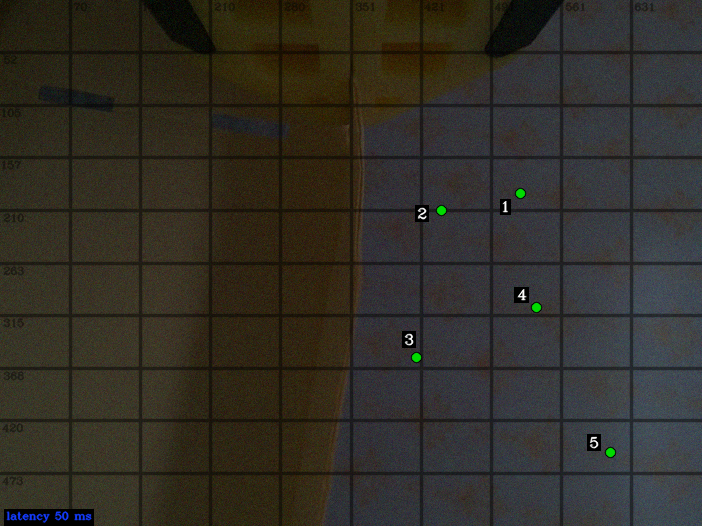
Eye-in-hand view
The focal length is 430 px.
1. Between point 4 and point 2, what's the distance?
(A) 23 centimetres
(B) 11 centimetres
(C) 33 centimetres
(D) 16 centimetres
D
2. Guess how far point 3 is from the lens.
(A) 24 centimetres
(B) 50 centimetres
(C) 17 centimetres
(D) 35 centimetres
B
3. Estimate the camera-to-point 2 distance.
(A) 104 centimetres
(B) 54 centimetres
B
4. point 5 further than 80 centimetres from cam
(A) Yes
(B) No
B
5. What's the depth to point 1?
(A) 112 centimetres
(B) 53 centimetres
B
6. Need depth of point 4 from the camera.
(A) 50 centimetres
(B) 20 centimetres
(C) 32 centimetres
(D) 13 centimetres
A
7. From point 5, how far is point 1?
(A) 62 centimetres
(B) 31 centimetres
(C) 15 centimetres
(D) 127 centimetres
B
